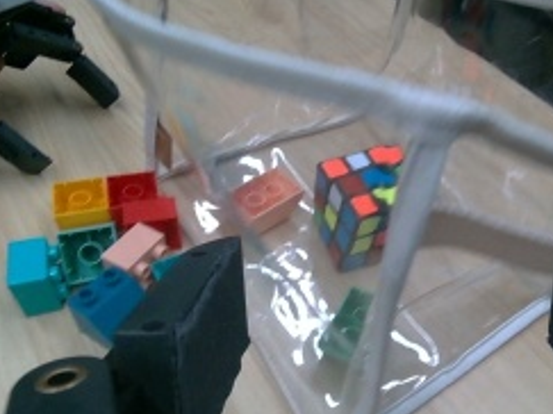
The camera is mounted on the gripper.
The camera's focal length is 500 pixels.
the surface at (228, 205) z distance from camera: 35.4 cm
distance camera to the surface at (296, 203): 36.2 cm
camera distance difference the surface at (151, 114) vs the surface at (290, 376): 6.8 cm
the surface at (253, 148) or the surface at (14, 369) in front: The surface at (14, 369)
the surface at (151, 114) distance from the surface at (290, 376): 19.4 cm
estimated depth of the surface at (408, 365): 28.7 cm
